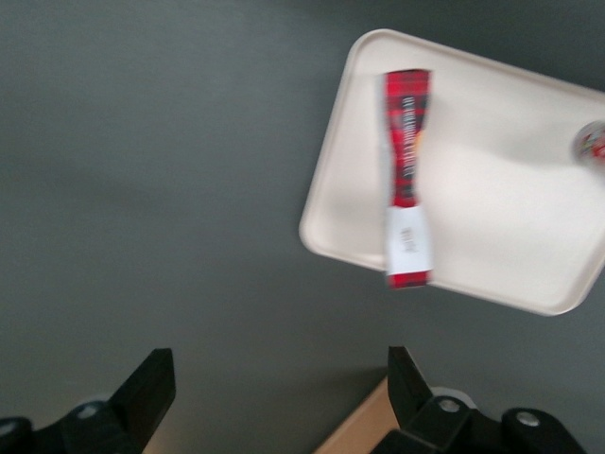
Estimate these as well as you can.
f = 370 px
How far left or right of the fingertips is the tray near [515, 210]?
Right by 10.7 inches.
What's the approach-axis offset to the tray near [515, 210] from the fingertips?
About 11.4 inches.
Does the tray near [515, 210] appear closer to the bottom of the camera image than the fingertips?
No.
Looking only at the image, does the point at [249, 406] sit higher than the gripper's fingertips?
No.
